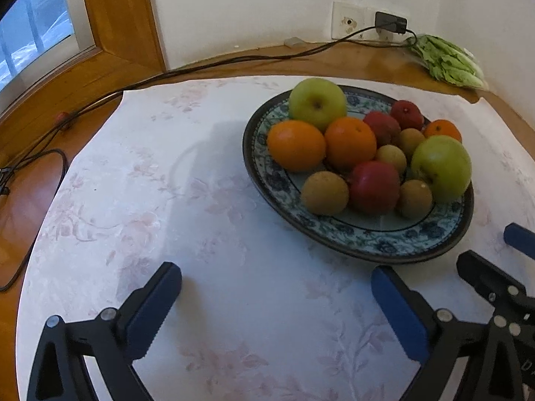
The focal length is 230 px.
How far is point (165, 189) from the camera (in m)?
0.15
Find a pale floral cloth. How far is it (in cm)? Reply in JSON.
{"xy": [275, 335], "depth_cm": 9.5}
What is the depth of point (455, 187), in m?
0.11
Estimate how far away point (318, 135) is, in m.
0.13
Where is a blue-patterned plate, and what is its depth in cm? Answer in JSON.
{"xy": [390, 240], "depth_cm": 11.5}
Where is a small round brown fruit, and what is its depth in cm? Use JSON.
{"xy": [325, 192], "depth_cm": 11.4}
